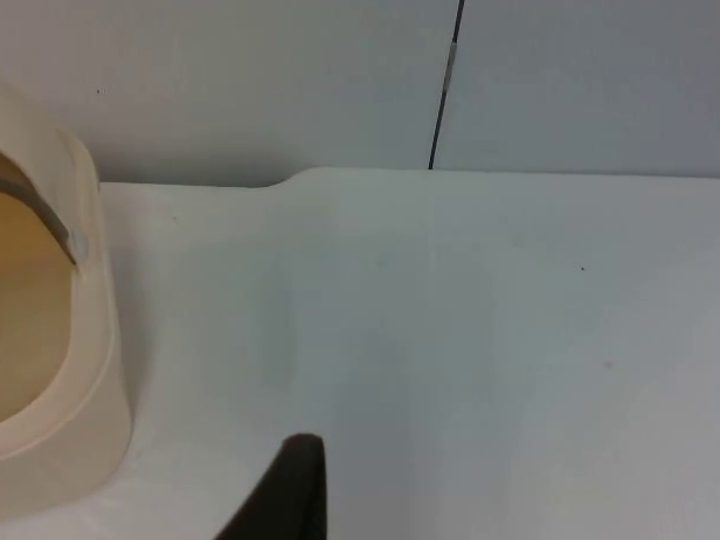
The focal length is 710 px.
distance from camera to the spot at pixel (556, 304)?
60.4 centimeters
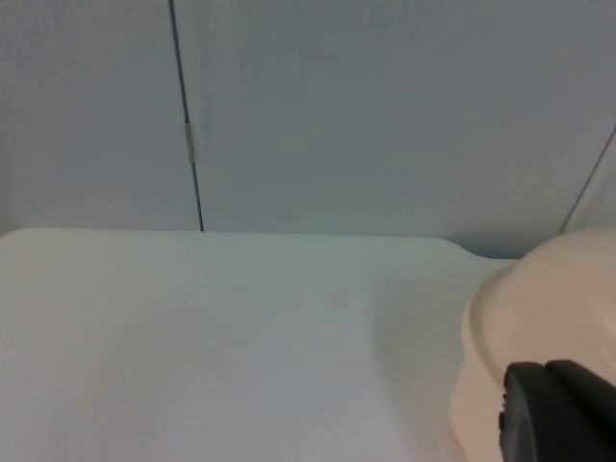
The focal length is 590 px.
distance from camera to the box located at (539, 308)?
37.3 centimeters
